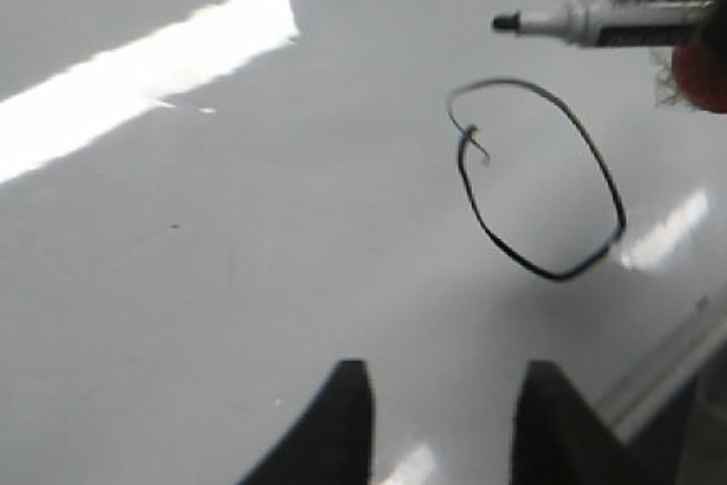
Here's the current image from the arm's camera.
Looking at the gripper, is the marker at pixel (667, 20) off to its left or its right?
right

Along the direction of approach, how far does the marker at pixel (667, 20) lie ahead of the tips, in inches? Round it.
5

